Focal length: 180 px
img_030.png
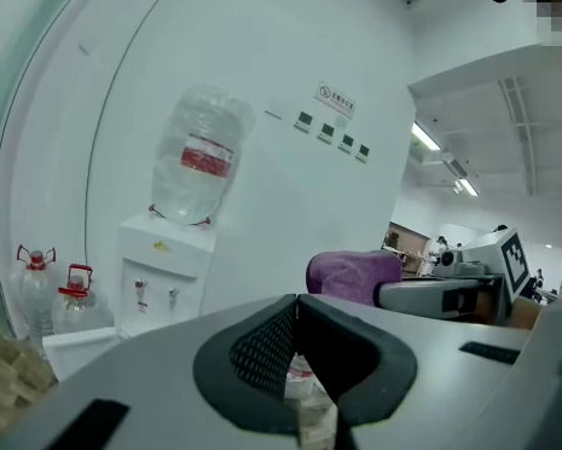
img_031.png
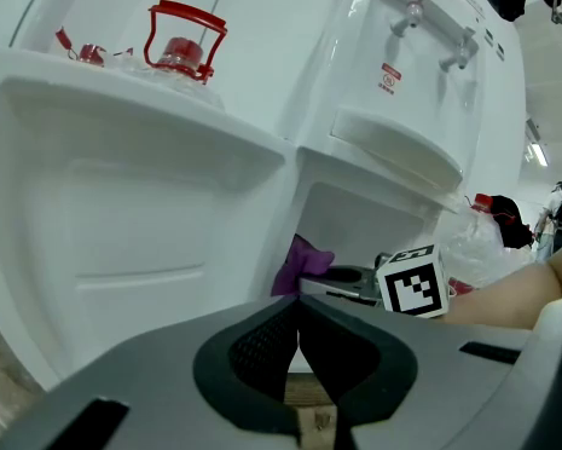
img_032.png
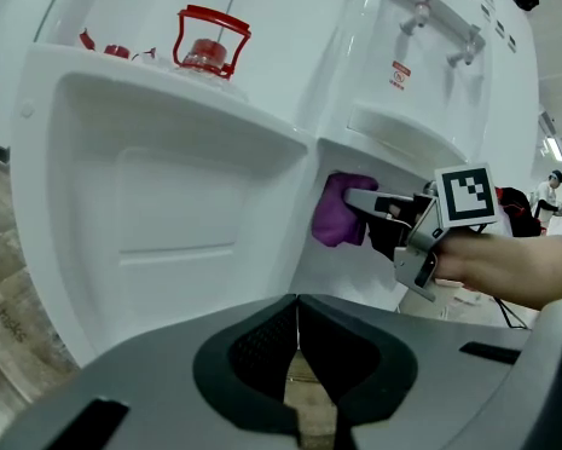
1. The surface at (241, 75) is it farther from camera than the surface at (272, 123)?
yes
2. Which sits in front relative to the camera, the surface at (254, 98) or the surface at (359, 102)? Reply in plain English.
The surface at (359, 102), by the look of it.
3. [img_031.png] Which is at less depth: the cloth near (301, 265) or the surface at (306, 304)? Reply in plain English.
Going with the surface at (306, 304).
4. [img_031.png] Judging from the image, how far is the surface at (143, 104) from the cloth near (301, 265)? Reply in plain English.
261 millimeters or so.
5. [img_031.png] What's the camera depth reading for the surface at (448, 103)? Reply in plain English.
Depth: 194 millimeters.
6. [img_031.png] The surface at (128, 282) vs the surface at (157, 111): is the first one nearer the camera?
no
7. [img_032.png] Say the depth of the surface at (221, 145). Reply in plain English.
Roughly 175 millimeters from the viewpoint.
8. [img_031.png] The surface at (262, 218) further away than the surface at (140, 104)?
yes
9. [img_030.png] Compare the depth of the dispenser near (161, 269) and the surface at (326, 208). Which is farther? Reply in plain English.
the surface at (326, 208)
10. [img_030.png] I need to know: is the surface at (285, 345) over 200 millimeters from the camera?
no
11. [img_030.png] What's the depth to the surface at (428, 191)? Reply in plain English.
Roughly 3957 millimeters.
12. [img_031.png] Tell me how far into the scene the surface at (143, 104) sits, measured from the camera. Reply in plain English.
Depth: 85 millimeters.
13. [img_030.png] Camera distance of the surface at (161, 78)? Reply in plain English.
I'd say 548 millimeters.
